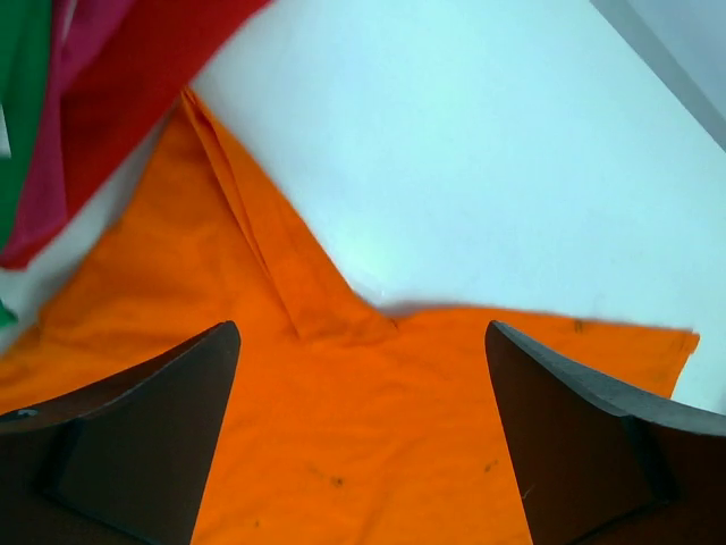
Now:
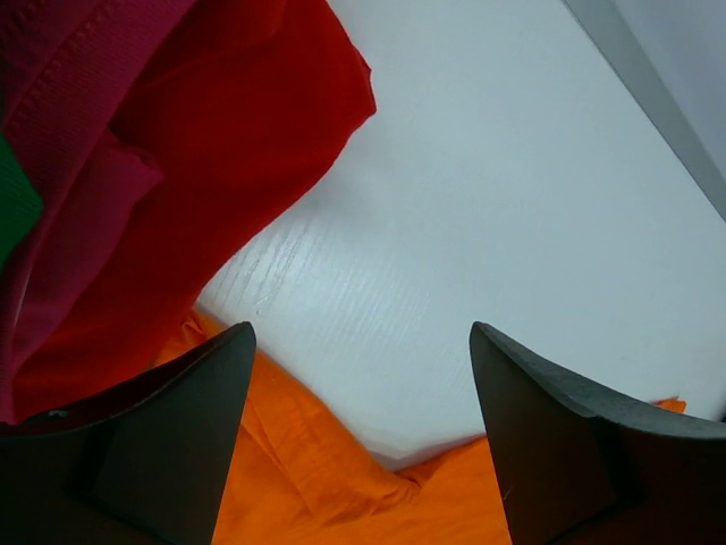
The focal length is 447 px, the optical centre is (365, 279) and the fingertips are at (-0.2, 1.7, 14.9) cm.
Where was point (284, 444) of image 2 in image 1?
[266, 242]
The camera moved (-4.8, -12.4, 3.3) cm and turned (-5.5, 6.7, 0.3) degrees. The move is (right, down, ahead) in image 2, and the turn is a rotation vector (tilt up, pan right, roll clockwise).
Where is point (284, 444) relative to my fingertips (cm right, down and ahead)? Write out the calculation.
In image 1: (266, 242)
Lens distortion: small
Corrected for the turn = (266, 242) rotated by (5.5, -6.7, -0.3) degrees = (207, 197)
Shift in y = 197 − 444 = -247 px
Pixels from centre = 197 − 279 = -82 px
Depth = (focal length × move down − pixels from centre × move ahead) / shift = (447 × (-12.4) − (-82) × 3.3) / (-247) = (-5542.8 − (-270.6)) / (-247) = -5272.2 / (-247) = 21.3 cm
Right of the camera = (x − centre x) × depth / focal length = (284 − 365) × 21.3 / 447 = -3.9 cm
Down from the camera = (y − centre y) × depth / focal length = (444 − 279) × 21.3 / 447 = 7.9 cm
Offset = (right, down, depth) − fingertips = (-3.9, 7.9, 21.3) − (-0.2, 1.7, 14.9) = (-3.7, 6.2, 6.4) cm
If I closed now, would that point be between the fingertips? no
